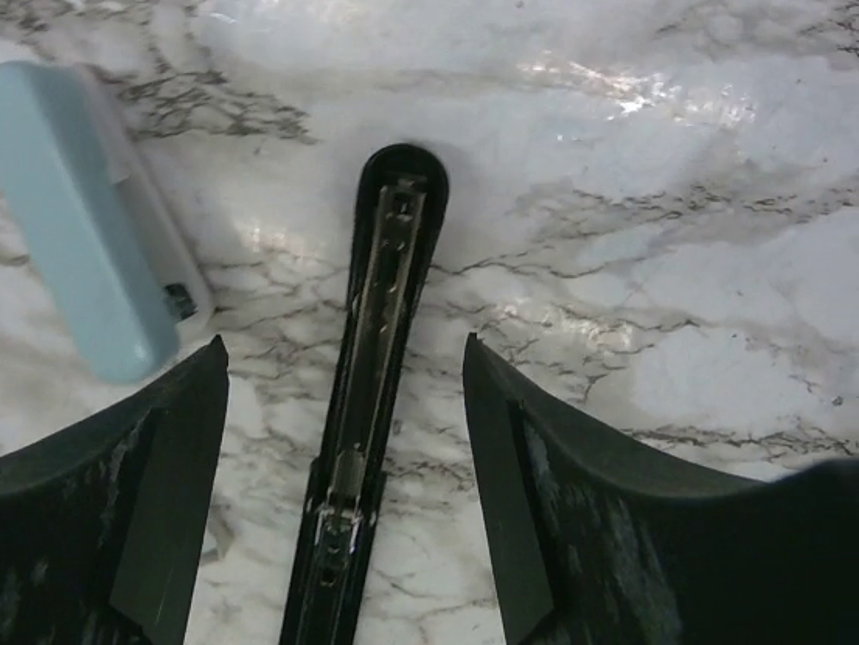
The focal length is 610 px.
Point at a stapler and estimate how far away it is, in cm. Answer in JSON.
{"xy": [111, 255], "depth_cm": 18.4}
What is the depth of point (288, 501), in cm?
26.8
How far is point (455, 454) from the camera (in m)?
0.250
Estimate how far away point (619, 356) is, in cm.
22.6
